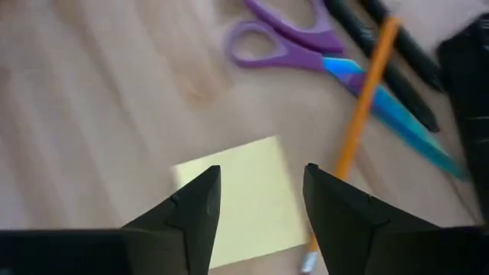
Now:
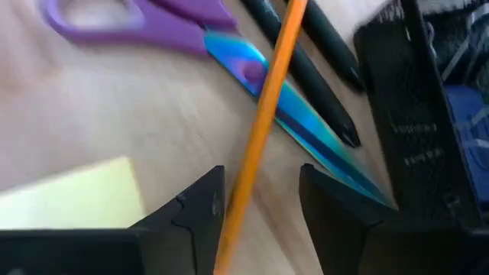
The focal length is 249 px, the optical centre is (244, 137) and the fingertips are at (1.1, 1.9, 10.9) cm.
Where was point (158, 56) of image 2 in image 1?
[292, 73]
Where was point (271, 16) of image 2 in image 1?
[370, 41]
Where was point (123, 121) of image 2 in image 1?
[271, 115]
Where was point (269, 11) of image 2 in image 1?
[368, 37]
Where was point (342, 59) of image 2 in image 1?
[426, 69]
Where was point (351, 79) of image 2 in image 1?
[433, 83]
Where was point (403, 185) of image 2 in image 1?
[476, 158]
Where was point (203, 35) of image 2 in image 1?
[322, 59]
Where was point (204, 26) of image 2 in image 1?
[322, 53]
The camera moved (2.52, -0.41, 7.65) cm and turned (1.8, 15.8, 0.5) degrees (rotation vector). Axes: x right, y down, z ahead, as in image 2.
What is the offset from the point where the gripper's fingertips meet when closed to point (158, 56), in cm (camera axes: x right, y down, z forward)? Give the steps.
In image 1: (292, 73)
Lens distortion: small
Corrected for the turn = (292, 73) rotated by (-1.8, -15.8, -0.5) degrees = (222, 82)
Shift in x = 222 - 158 = 64 px
Pixels from centre = 222 - 244 = -22 px
Depth = (focal length * move right - pixels from centre * move ahead) / shift = (249 * 2.52 - (-22) * 7.65) / 64 = (627.48 - (-168.3)) / 64 = 795.78 / 64 = 12.4 cm
Right of the camera = (x - centre x) * depth / focal length = (158 - 244) * 12.4 / 249 = -4.3 cm
Down from the camera = (y - centre y) * depth / focal length = (56 - 137) * 12.4 / 249 = -4.0 cm
Offset = (right, down, depth) - fingertips = (-4.3, -4.0, 12.4) - (1.1, 1.9, 10.9) = (-5.4, -5.9, 1.5) cm
Would the fingertips close on that exact spot? no
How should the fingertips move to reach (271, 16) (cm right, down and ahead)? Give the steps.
In image 1: (370, 41)
Lens distortion: small
Corrected for the turn = (370, 41) rotated by (-1.8, -15.8, -0.5) degrees = (291, 57)
Shift in y = 57 - 16 = 41 px
Pixels from centre = 57 - 137 = -80 px
Depth = (focal length * move down - pixels from centre * move ahead) / shift = (249 * (-0.41) - (-80) * 7.65) / 41 = (-102.09 - (-612)) / 41 = 509.91 / 41 = 12.4 cm
Right of the camera = (x - centre x) * depth / focal length = (271 - 244) * 12.4 / 249 = 1.3 cm
Down from the camera = (y - centre y) * depth / focal length = (16 - 137) * 12.4 / 249 = -6.0 cm
Offset = (right, down, depth) - fingertips = (1.3, -6.0, 12.4) - (1.1, 1.9, 10.9) = (0.2, -7.9, 1.5) cm
Would the fingertips close on that exact spot? no
